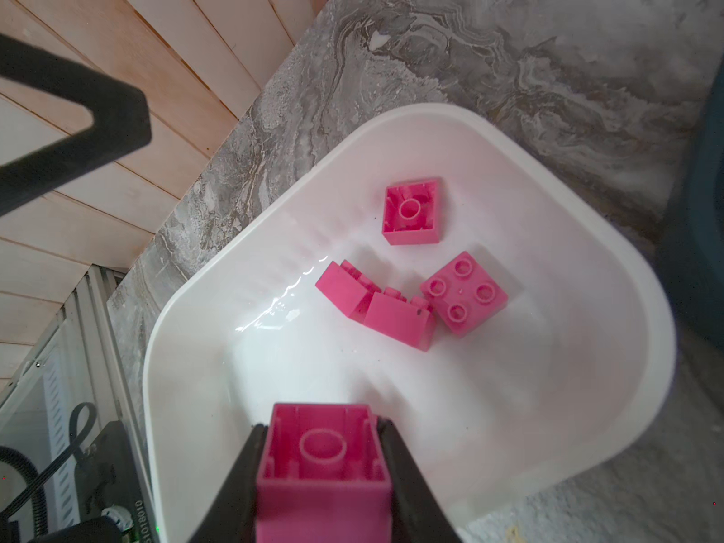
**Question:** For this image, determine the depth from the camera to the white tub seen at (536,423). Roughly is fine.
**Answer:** 0.15 m

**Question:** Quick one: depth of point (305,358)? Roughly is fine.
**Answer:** 0.21 m

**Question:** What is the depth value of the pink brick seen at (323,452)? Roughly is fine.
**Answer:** 0.08 m

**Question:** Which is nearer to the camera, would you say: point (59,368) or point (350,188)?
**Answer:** Point (350,188)

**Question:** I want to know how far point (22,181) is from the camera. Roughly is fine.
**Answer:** 0.07 m

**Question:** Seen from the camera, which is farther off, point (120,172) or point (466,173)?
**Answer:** Point (120,172)

